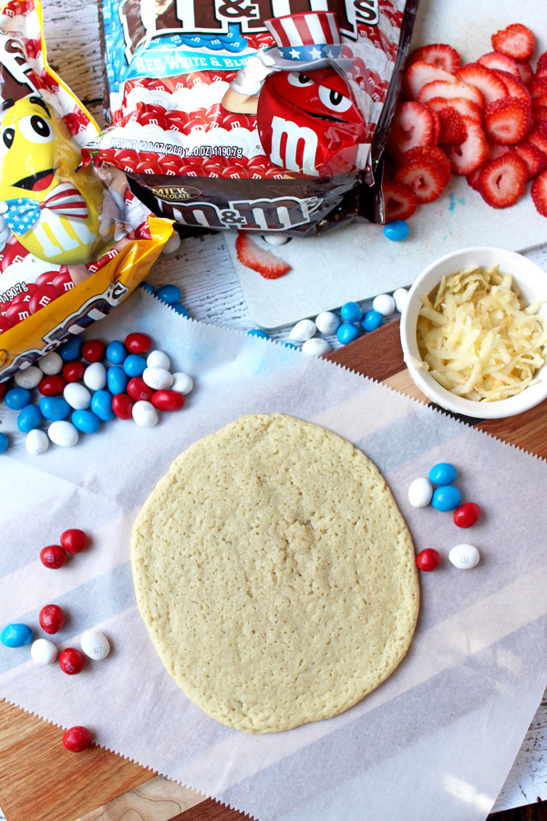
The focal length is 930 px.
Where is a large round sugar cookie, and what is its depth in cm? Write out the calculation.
Pixel: (273, 573)
Edges: (246, 417), (301, 723)
Size in pixels = √((301 - 246)² + (723 - 417)²) = 311 px
True size ≈ 17.8 cm
Distance = focal length · true size / size in pixels = 930 · 17.8 / 311 = 53.2 cm
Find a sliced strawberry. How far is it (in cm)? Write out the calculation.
Pixel: (450, 92)
Edges: (421, 89), (481, 94)
Size in pixels = √((481 - 421)² + (94 - 89)²) = 60 px
True size ≈ 3.6 cm
Distance = focal length · true size / size in pixels = 930 · 3.6 / 60 = 55.8 cm
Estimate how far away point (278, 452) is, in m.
0.538
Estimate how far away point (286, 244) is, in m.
0.564
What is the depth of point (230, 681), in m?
0.526
